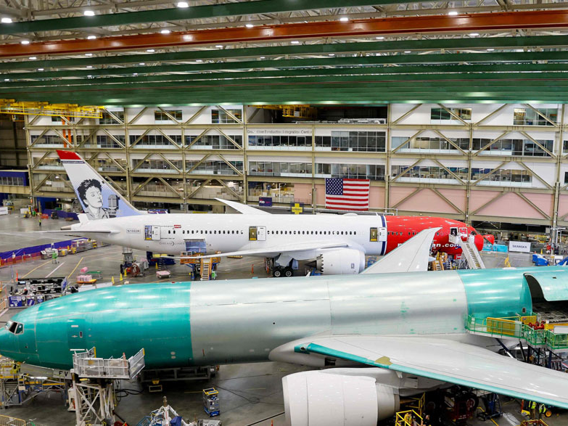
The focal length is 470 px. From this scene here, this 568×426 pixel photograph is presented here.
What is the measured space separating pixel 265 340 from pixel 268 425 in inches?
121

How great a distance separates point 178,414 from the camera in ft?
60.7

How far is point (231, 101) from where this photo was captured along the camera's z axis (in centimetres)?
5080

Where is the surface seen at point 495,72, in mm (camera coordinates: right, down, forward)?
(13966, -9320, 31779)

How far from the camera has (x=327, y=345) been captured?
693 inches

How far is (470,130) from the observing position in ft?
172

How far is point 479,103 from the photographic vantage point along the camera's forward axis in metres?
51.7

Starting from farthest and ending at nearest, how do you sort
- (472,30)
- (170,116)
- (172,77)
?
(170,116)
(172,77)
(472,30)

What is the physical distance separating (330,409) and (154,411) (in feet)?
23.9

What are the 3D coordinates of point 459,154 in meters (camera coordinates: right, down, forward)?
(19.56, -6.56, 53.42)

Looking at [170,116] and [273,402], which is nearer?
[273,402]

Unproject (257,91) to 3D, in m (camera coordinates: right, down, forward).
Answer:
(-2.48, -11.45, 44.73)

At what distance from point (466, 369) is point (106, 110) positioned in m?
63.5

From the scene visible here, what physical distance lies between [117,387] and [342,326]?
10.3 meters

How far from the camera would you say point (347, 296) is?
19.3m

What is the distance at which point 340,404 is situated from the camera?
1538 centimetres

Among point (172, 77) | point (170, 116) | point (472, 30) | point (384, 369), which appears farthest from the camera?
point (170, 116)

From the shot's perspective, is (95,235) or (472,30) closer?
(472,30)

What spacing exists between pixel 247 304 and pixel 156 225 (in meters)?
19.4

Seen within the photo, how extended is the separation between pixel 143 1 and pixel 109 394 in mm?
16105

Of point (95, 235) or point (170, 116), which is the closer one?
point (95, 235)

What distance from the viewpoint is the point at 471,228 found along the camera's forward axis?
121 ft

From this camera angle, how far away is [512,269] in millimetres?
20885
